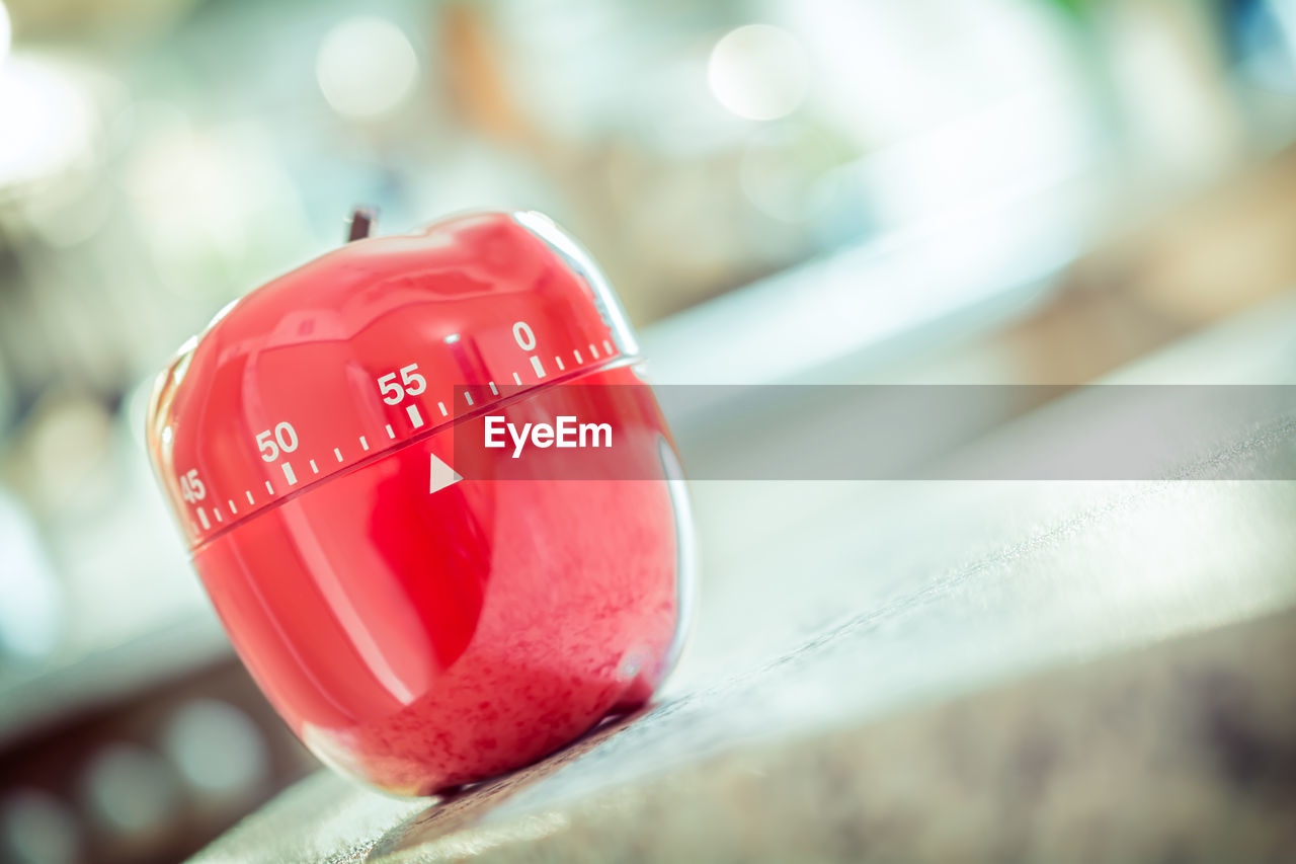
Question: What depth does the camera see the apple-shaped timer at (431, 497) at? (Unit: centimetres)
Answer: 19.4 centimetres

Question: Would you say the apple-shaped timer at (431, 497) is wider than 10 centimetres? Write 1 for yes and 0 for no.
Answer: 0

